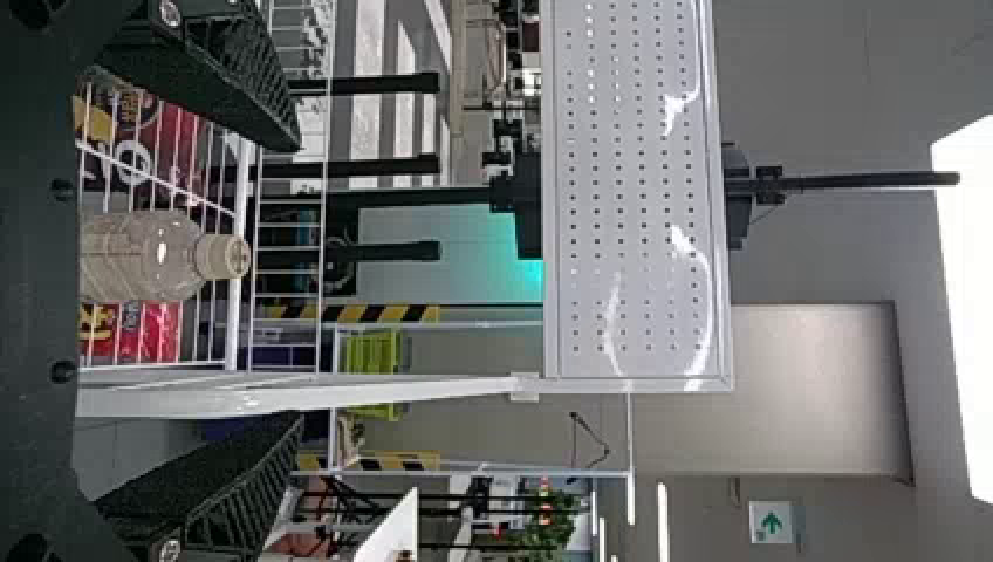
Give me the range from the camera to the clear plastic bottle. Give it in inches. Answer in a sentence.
From the viewpoint of this photo, the clear plastic bottle is 13.0 inches away.
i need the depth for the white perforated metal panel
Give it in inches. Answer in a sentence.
The range from the camera to the white perforated metal panel is 21.2 inches.
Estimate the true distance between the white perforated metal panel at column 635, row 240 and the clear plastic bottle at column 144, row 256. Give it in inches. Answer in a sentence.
The direct distance between the white perforated metal panel at column 635, row 240 and the clear plastic bottle at column 144, row 256 works out to 16.9 inches.
